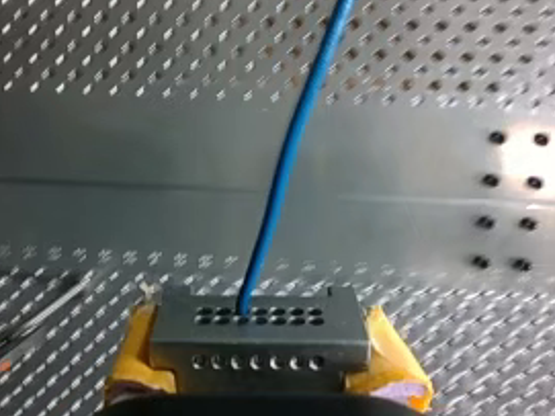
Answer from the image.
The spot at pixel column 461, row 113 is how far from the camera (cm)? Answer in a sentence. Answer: The depth of the spot at pixel column 461, row 113 is 45.1 centimetres.
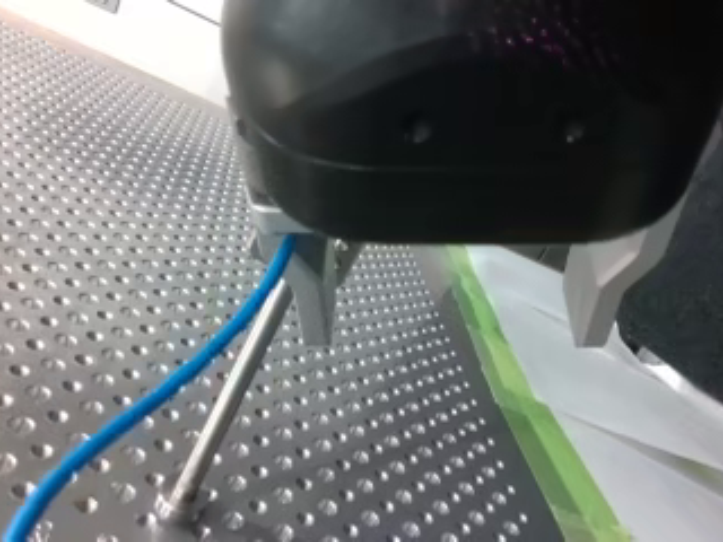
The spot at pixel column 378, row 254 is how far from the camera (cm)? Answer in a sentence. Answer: The depth of the spot at pixel column 378, row 254 is 60.9 centimetres.
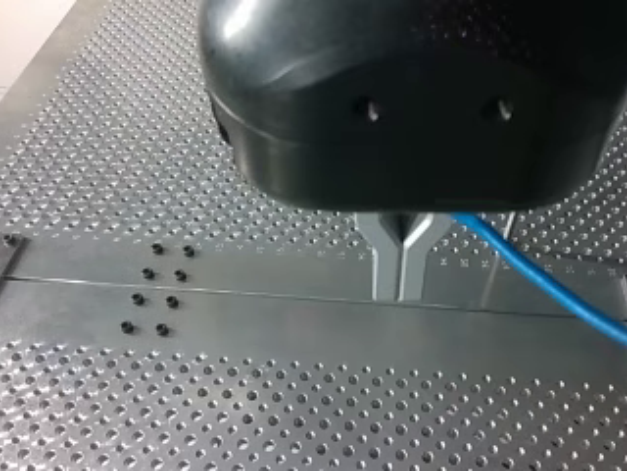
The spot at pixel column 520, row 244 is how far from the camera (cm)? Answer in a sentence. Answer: The depth of the spot at pixel column 520, row 244 is 58.0 centimetres.
